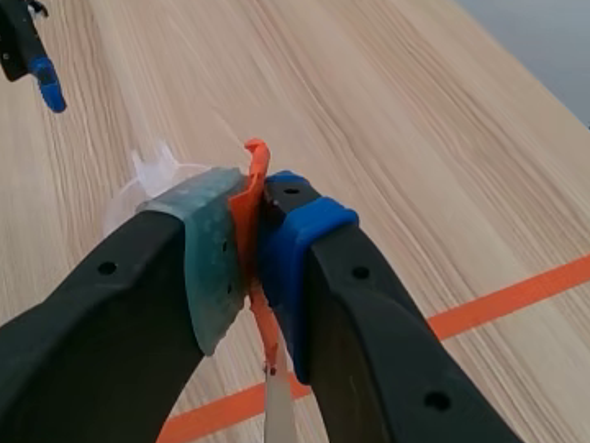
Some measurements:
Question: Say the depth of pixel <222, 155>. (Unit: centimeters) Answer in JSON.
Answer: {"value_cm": 59.1}

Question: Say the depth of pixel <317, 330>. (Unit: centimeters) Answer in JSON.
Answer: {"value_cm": 10.0}

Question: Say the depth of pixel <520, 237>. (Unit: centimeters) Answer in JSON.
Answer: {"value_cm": 52.6}

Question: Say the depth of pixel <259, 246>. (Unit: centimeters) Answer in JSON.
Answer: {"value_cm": 12.2}

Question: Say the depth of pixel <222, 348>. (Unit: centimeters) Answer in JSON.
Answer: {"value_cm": 47.0}

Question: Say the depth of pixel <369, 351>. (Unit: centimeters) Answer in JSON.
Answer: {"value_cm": 7.5}

